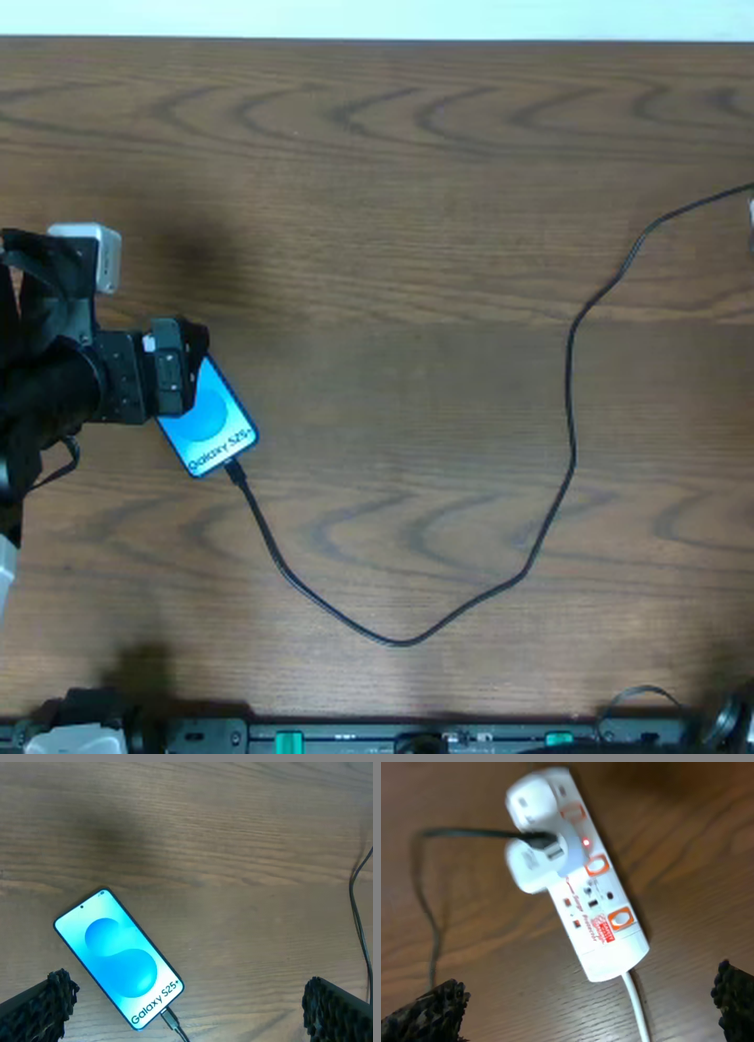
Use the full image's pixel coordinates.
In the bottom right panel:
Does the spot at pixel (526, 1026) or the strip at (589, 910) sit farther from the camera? spot at pixel (526, 1026)
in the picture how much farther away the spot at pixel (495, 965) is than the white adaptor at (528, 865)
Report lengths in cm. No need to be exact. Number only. 8
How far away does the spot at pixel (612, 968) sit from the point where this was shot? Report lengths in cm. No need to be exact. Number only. 23
